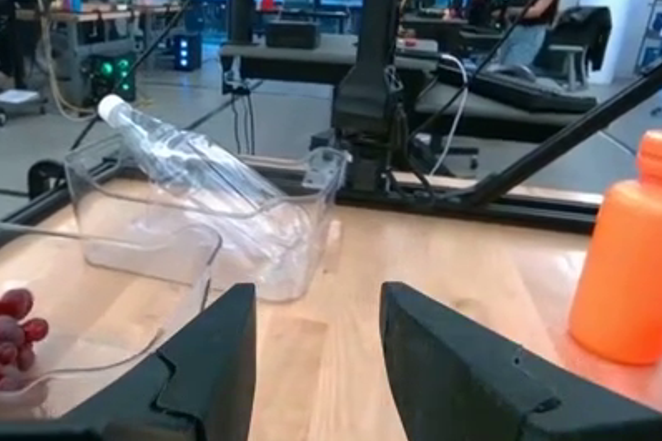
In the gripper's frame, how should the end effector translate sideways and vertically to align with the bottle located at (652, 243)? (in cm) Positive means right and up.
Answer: (+26.9, -10.2)
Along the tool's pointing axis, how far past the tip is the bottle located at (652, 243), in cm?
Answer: 26.0
